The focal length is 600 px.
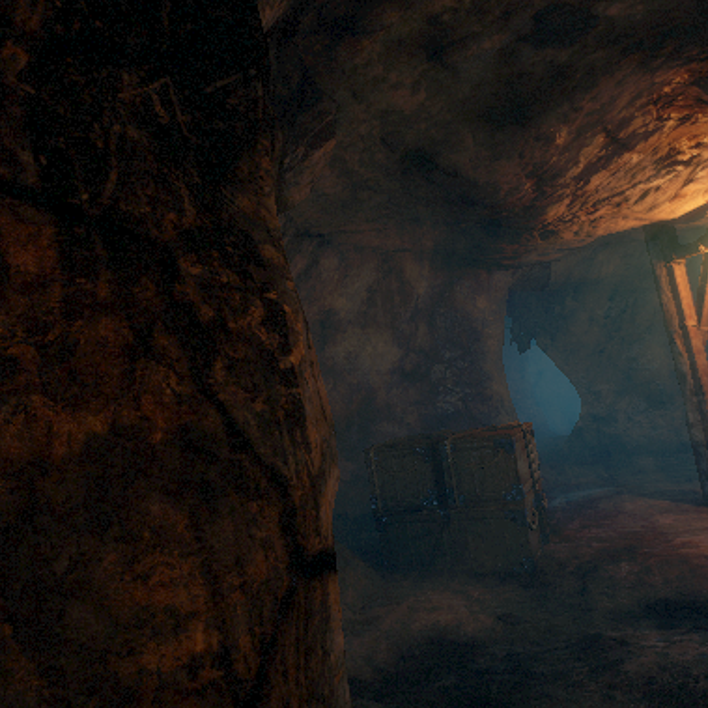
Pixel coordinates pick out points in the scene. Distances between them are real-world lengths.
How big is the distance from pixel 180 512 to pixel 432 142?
5595 mm

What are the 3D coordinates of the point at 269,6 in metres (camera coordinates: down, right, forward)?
(-2.12, -0.52, 3.53)

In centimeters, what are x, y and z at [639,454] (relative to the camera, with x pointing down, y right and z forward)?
(252, 717, 1596)

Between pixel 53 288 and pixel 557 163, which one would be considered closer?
pixel 53 288

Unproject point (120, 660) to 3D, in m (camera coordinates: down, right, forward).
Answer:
(1.04, -0.80, 2.01)

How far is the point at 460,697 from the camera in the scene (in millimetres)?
4819

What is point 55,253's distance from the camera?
2.15 meters

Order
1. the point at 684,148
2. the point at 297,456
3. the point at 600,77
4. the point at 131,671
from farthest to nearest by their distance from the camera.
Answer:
the point at 684,148, the point at 600,77, the point at 297,456, the point at 131,671

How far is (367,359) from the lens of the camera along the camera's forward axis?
40.7 ft

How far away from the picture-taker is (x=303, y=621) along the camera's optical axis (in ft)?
8.02

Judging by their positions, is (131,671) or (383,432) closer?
(131,671)

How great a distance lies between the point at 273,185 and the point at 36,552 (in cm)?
200

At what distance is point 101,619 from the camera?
2.03 meters

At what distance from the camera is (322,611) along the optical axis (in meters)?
2.56

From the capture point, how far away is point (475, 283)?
13.1 m

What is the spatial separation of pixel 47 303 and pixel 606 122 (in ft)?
20.6

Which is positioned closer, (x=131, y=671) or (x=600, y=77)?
(x=131, y=671)

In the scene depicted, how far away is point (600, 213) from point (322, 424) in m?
6.94

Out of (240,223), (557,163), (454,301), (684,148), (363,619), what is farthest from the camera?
(454,301)

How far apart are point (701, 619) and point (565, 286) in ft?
37.9

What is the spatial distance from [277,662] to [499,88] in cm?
541

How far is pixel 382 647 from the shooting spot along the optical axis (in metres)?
5.93

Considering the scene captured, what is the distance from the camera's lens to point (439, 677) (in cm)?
528
